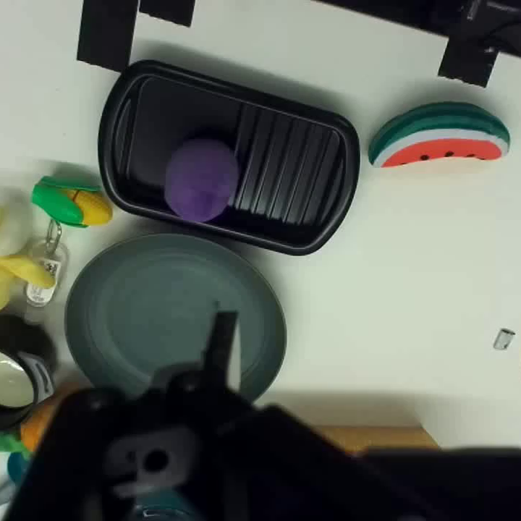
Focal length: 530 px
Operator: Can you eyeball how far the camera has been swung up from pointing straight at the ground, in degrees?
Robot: 25°.
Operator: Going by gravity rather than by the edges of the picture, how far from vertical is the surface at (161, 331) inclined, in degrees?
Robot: 88°.
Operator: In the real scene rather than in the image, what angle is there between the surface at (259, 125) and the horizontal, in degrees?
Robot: 4°.
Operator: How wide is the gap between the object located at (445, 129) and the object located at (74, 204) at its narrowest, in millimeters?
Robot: 270 mm.
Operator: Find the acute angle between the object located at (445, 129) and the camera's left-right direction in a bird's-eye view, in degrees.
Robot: 7°.
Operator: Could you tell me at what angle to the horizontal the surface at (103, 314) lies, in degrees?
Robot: 25°.
